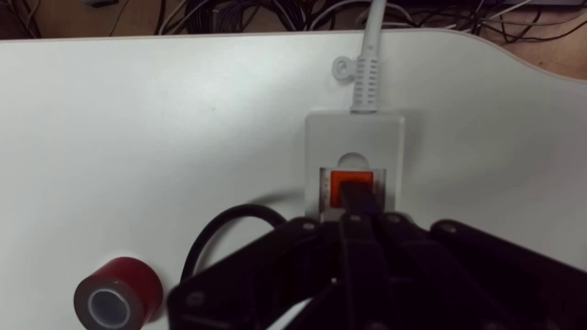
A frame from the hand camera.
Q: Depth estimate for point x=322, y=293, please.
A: 9.2 cm.
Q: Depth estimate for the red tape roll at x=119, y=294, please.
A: 22.5 cm.
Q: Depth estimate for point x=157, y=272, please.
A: 24.5 cm.
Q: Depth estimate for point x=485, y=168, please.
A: 19.5 cm.
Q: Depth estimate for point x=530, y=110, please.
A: 18.5 cm.
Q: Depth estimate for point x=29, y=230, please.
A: 25.3 cm.
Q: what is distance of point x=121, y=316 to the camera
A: 22.8 cm.
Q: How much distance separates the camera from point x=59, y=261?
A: 25.5 cm.
